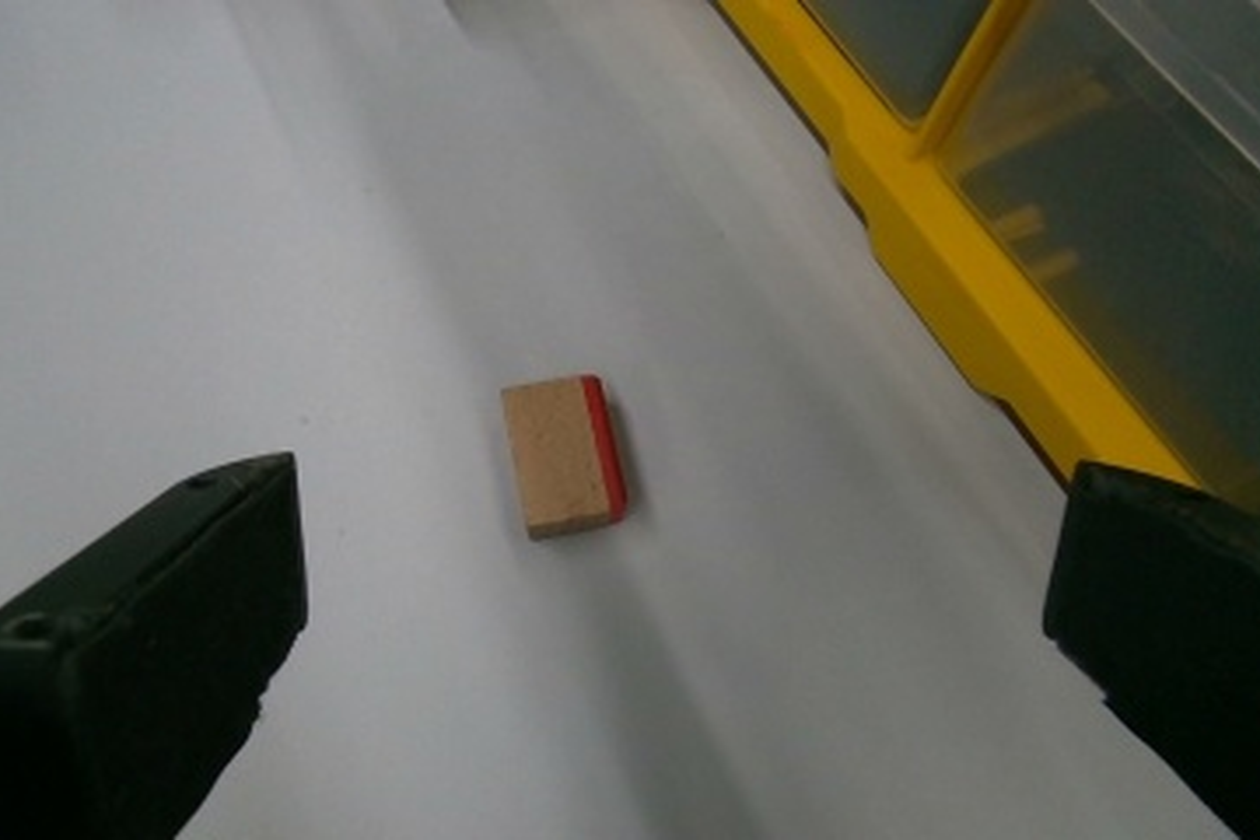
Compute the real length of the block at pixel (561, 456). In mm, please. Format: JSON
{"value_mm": 37}
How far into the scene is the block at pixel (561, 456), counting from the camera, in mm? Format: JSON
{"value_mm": 179}
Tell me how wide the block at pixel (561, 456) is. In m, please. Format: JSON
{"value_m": 0.023}
